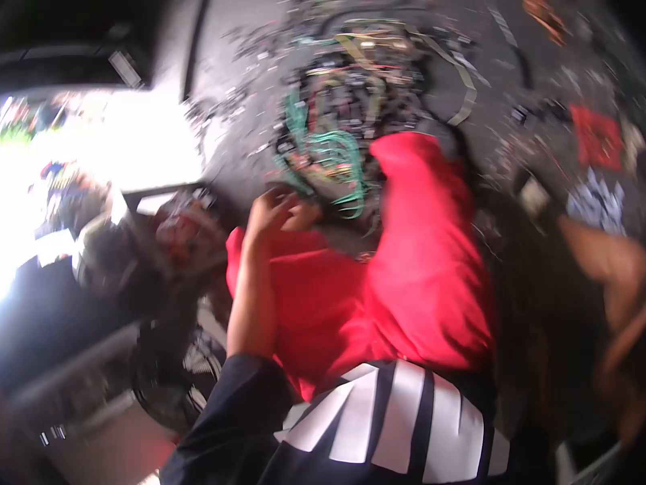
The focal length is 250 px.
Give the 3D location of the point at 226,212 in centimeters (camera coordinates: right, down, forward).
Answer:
(-43.8, -13.6, 107.3)

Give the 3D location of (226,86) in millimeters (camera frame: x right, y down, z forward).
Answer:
(-600, -1001, 1285)

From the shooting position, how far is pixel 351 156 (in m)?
0.76

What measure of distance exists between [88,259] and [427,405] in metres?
0.91

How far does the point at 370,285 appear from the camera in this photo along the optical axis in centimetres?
42.8

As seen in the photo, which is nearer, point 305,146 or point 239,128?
point 305,146

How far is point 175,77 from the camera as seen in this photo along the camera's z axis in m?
1.40

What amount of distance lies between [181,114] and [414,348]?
2100 millimetres

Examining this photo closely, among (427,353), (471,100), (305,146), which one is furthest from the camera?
(305,146)

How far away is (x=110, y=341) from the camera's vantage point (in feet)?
2.41

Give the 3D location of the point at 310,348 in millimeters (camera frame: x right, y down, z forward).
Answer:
(-20, 185, 408)

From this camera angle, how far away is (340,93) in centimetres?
72.9

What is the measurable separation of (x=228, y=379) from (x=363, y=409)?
0.597 feet

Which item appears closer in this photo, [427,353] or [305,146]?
[427,353]

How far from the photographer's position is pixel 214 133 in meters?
1.50

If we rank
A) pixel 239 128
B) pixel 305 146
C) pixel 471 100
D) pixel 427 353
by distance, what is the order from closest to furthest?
pixel 427 353 < pixel 471 100 < pixel 305 146 < pixel 239 128

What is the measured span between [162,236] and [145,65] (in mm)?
2309

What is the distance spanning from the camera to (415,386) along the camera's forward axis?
0.746 ft

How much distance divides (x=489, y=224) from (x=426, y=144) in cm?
48.6

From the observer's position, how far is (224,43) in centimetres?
116.5

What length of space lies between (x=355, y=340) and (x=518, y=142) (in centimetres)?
74.3

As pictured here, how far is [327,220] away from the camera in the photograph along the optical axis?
34.73 inches
